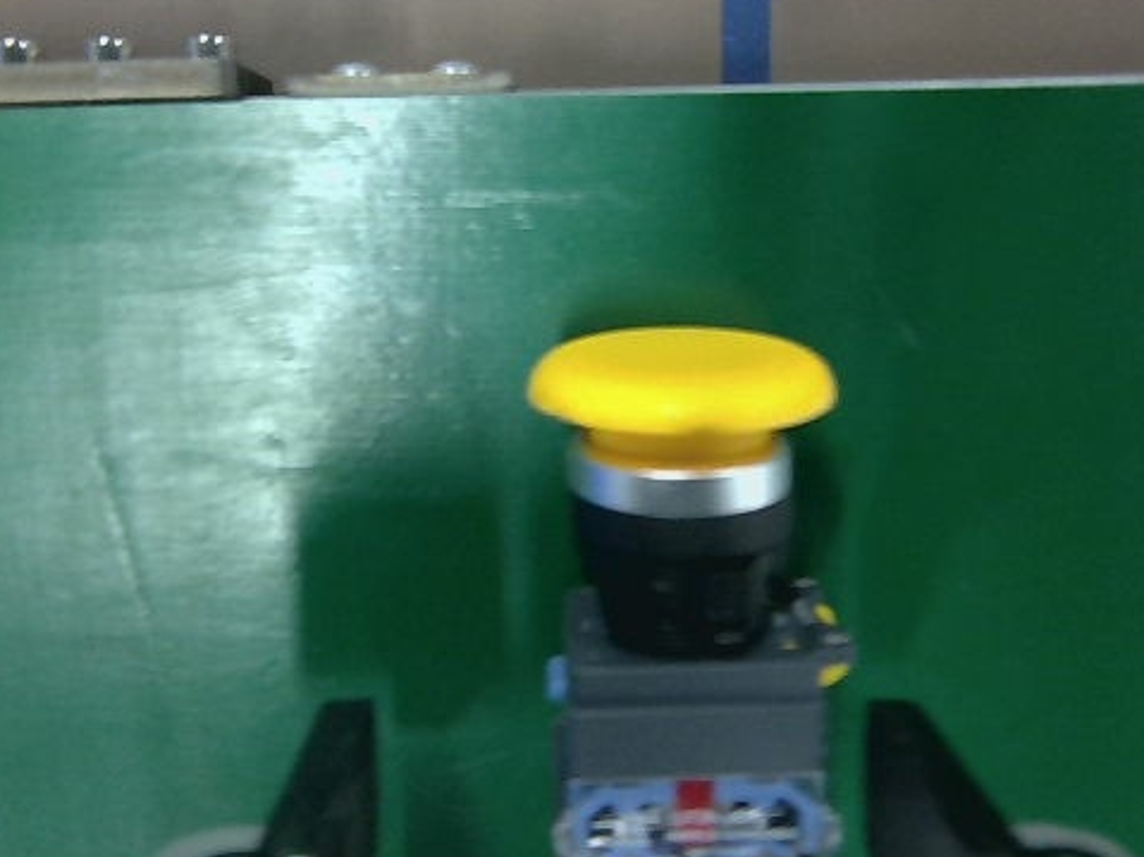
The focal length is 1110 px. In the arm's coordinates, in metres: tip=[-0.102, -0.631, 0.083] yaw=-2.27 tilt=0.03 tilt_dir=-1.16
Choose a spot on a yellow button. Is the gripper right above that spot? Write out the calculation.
Yellow button: at (703, 395)
Spot straight below the gripper: (634, 747)
Gap right in the picture ≈ 0.009 m
Gap up in the picture ≈ 0.052 m
Picture right, in the arm's axes = (cos(yaw), sin(yaw)) = (cos(-2.27), sin(-2.27)) = (-0.644, -0.765)
Picture up, in the arm's axes = (-sin(yaw), cos(yaw)) = (0.765, -0.644)
Move = gap right × picture right + gap up × picture up = 0.009 × (-0.644, -0.765) + 0.052 × (0.765, -0.644) = (0.034, -0.040) m
Target = tip + move = (-0.102, -0.631) + (0.034, -0.040) = (-0.068, -0.671) m
Distance to move = √(0.034² + (-0.040)²) = 0.052 m
Lined up (within 0.02 m)? 0.052 ≥ 0.02, so no
